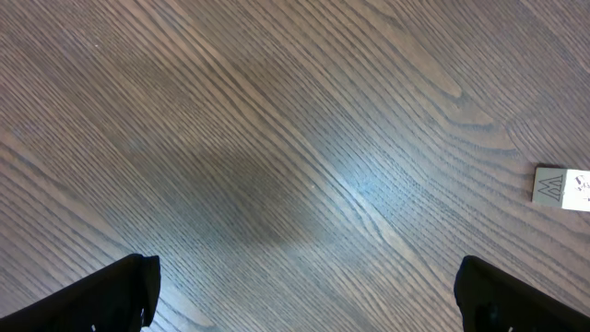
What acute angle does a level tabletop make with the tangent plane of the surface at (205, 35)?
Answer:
Roughly 0°.
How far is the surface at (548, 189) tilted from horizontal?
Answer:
Roughly 89°.
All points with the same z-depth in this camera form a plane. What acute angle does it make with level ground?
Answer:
Roughly 3°.
